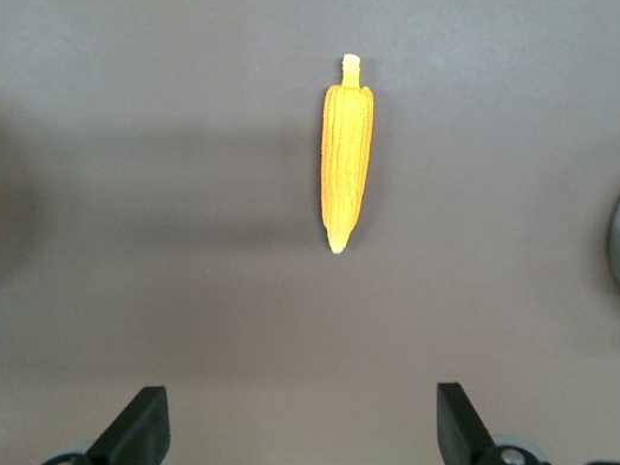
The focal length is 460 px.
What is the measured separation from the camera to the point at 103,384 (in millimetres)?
624

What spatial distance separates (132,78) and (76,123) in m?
0.085

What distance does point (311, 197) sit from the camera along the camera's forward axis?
0.520 m

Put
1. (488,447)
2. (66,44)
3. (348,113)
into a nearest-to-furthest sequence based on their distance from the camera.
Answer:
(488,447)
(348,113)
(66,44)

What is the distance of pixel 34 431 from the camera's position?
0.659 meters

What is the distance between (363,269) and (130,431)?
430 mm

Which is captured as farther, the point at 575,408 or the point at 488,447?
the point at 575,408

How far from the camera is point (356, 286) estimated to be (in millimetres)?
547

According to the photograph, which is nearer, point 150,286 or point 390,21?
point 390,21

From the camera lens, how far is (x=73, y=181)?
538 mm

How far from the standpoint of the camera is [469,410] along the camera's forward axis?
0.126 m

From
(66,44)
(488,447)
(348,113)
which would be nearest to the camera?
(488,447)

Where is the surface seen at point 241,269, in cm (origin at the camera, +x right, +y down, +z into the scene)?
(-8.1, 4.4, 55.4)

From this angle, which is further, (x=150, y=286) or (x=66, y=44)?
(x=150, y=286)

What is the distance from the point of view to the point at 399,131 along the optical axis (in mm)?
487

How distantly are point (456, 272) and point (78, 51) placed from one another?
1.585 ft

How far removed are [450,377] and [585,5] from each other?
0.444m

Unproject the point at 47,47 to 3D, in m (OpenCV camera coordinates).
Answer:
(-0.279, -0.197, 0.494)

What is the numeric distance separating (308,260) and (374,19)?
0.893 ft

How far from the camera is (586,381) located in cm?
55.9

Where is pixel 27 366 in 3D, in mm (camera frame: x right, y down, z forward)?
(-373, 177, 625)

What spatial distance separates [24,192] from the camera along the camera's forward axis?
1.800 ft

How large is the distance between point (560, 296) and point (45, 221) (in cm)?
61.9
